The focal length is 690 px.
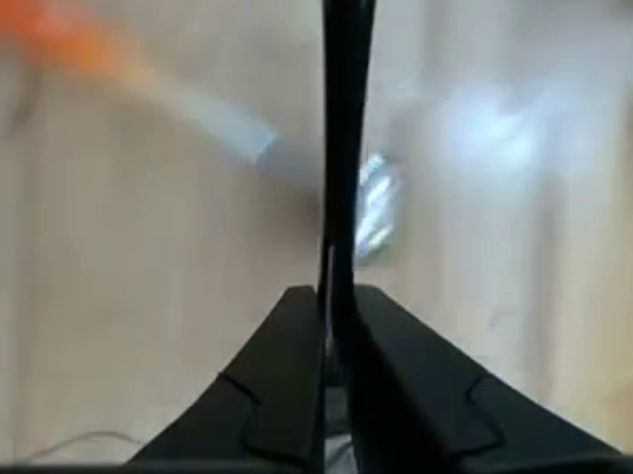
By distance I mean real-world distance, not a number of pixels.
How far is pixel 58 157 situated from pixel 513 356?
0.202 m

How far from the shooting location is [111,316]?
185 mm

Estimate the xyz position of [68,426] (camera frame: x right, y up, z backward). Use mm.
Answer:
(-66, -50, -182)

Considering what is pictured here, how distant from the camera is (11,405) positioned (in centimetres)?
17.2

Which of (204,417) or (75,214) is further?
(75,214)

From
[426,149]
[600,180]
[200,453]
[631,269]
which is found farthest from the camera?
[631,269]

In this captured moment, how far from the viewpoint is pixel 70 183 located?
0.570 feet

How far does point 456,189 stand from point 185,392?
12.5 cm

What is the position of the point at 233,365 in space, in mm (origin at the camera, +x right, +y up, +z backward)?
(-9, -14, -78)

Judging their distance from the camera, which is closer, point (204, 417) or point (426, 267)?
point (204, 417)

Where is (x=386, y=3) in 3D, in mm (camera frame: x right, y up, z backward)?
(23, 78, -229)

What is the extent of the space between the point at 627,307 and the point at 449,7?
0.181 meters

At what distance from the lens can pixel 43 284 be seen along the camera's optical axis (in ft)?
0.566

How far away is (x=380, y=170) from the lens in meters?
0.234

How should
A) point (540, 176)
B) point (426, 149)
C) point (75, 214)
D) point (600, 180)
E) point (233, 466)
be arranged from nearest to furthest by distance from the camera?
point (233, 466)
point (75, 214)
point (426, 149)
point (540, 176)
point (600, 180)

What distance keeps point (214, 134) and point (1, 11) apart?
0.065m

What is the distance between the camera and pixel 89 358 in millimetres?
183

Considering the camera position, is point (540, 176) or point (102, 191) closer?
point (102, 191)

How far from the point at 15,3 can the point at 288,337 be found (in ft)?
0.402

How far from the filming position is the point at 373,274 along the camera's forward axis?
239mm

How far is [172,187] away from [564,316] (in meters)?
0.197

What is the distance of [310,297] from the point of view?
0.102 meters

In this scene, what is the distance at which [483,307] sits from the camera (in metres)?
0.277
